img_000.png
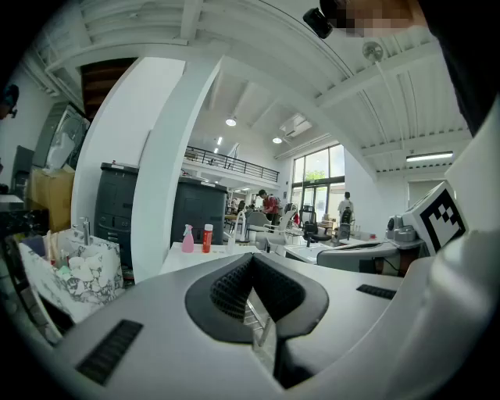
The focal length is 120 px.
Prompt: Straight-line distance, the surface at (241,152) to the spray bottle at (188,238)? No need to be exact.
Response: It comes to 643 cm.

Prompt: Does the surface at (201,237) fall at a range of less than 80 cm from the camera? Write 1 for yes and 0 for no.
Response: 0

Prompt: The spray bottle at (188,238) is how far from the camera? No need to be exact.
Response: 76 cm.

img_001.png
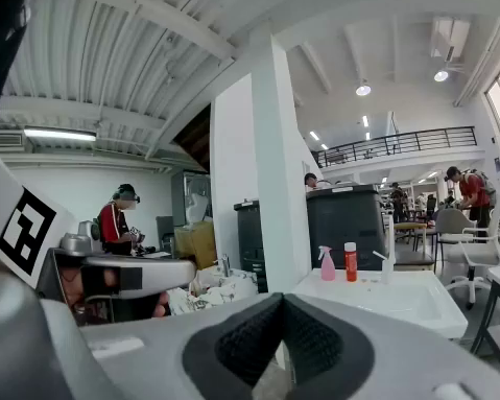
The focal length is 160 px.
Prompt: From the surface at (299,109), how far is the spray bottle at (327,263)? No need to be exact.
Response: That's roughly 640 cm.

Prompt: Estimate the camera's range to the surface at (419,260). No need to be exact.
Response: 77 cm.

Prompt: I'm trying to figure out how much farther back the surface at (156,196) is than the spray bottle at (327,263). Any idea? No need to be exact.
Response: I'd say 307 cm.

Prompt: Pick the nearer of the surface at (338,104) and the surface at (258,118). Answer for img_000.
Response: That's the surface at (338,104).

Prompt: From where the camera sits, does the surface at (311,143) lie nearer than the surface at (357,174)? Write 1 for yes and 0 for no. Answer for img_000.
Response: 0

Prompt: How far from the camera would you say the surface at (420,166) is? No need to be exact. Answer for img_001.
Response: Around 346 cm.

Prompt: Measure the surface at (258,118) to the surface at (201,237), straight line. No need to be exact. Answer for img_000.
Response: Straight line: 656 cm.

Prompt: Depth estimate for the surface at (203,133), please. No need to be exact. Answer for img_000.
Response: Estimated at 547 cm.

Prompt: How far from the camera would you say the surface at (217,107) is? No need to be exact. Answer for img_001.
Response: 181 cm, roughly.

